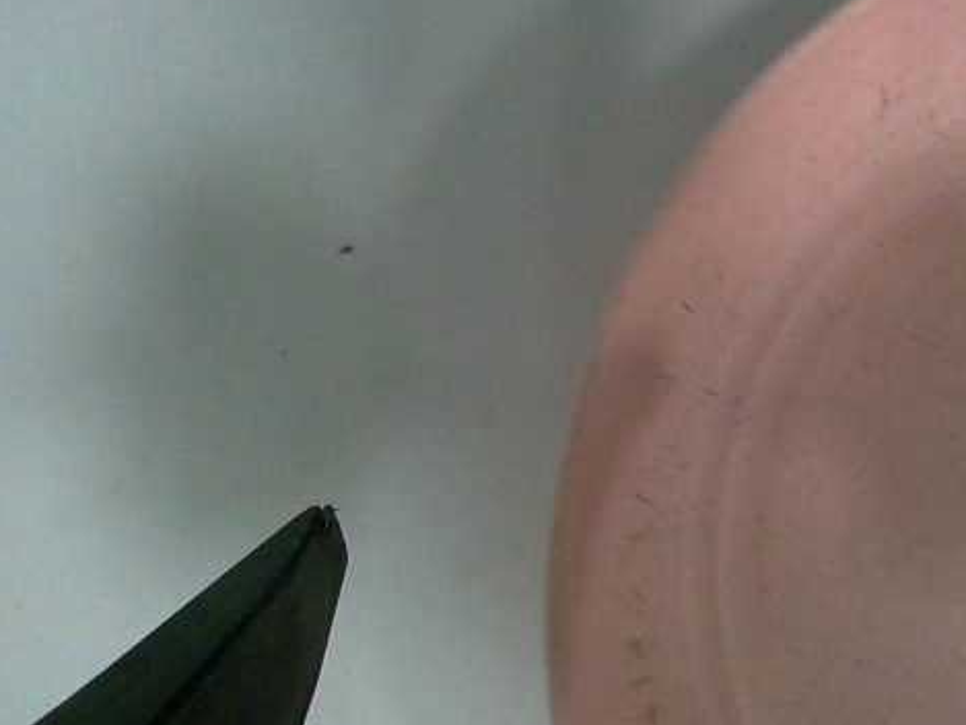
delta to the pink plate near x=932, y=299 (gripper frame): Right 2.0 inches, up 0.2 inches, forward 1.9 inches.
